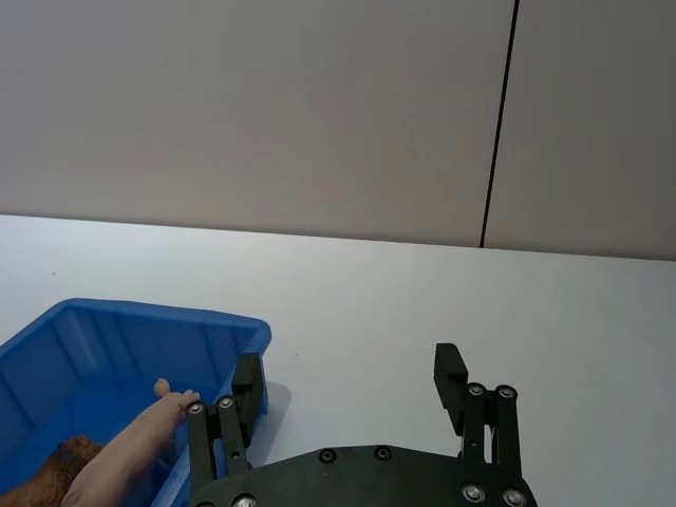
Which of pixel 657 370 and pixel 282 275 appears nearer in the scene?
pixel 657 370

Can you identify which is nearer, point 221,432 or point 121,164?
point 221,432

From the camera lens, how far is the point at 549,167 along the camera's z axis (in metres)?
0.459

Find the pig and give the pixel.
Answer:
[133,450]

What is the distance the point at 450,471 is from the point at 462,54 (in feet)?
1.385

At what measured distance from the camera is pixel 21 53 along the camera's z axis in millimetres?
526

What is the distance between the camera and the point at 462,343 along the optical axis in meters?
0.374

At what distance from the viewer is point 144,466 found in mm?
224

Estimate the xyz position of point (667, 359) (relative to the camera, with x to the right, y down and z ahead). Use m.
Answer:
(0.277, 0.089, 0.345)

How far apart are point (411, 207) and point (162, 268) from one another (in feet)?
1.037

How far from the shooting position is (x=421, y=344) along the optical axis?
0.375 meters

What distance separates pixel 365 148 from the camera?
0.497 metres

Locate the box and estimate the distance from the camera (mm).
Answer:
[127, 317], 315 mm

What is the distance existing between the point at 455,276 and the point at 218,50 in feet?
1.230

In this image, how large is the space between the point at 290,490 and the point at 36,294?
490mm

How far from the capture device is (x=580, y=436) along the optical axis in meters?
0.289

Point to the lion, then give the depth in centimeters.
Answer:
[53, 470], 23.9 centimeters

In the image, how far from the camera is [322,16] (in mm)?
436

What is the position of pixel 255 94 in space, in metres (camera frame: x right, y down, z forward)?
(-0.096, -0.190, 0.493)
